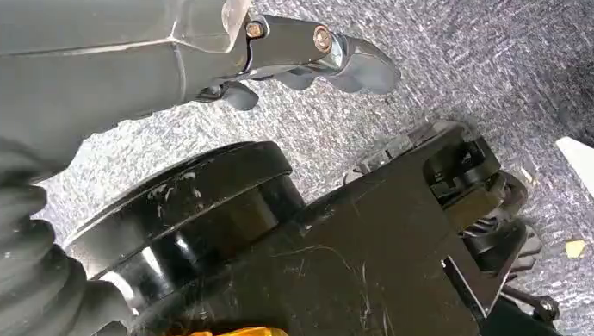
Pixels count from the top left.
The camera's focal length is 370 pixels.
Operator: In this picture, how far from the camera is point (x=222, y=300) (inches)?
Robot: Point (x=222, y=300) appears at a camera distance of 3.9 in.
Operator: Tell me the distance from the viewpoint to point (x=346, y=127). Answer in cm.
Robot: Point (x=346, y=127) appears at a camera distance of 41.4 cm.
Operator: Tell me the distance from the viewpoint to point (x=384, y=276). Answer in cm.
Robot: From where the picture was taken, point (x=384, y=276) is about 11.9 cm away.
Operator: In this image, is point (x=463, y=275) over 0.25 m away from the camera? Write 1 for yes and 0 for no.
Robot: 0
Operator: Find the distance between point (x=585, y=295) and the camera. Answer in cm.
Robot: Along the camera's viewing axis, point (x=585, y=295) is 33.2 cm out.
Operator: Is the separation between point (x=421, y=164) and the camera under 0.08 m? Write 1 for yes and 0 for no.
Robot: 0
